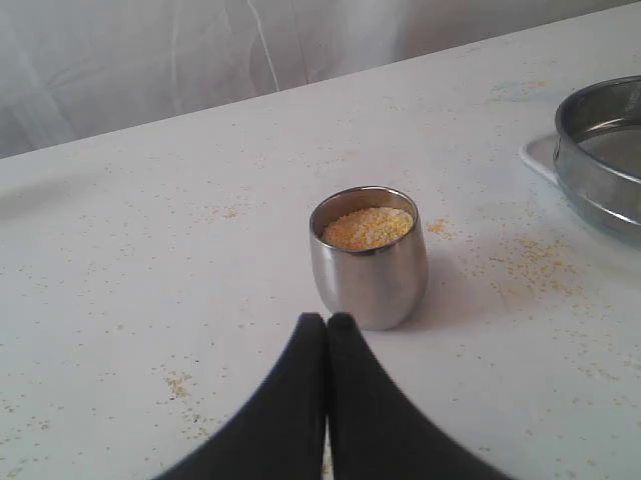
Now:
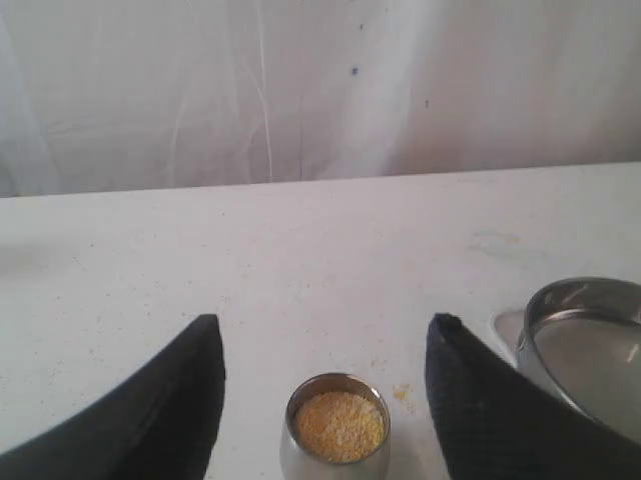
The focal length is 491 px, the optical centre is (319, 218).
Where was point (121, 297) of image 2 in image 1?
[144, 204]
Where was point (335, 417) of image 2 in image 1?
[362, 226]
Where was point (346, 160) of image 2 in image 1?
[351, 59]
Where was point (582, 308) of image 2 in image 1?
[624, 116]
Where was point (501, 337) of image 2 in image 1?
[535, 159]
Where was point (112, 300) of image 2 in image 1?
[136, 208]
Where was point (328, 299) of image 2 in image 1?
[349, 168]
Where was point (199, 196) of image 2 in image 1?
[208, 116]
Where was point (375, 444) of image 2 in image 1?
[404, 233]
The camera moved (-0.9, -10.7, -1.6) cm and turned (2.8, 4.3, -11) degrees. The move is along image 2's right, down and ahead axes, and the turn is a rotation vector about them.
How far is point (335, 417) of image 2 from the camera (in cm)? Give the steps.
Match in image 1: (362, 226)
Lens distortion: small
Without the rotation = (362, 226) rotated by (-2.8, -4.3, 11) degrees = (321, 254)
Shift in y = 254 − 417 = -163 px
Pixels from centre = 254 − 218 = 36 px
Depth = (focal length × move down − pixels from centre × move ahead) ÷ shift = (491 × (-10.7) − 36 × (-1.6)) ÷ (-163) = (-5253.7 − (-57.6)) ÷ (-163) = -5196.1 ÷ (-163) = 31.9 cm
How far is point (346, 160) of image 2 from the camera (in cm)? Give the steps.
Match in image 1: (351, 59)
Lens distortion: small
Without the rotation = (351, 59) rotated by (-2.8, -4.3, 11) degrees = (341, 91)
Shift in y = 91 − 160 = -69 px
Pixels from centre = 91 − 218 = -127 px
Depth = (focal length × move down − pixels from centre × move ahead) ÷ shift = (491 × (-10.7) − (-127) × (-1.6)) ÷ (-69) = (-5253.7 − 203.2) ÷ (-69) = -5456.9 ÷ (-69) = 79.1 cm
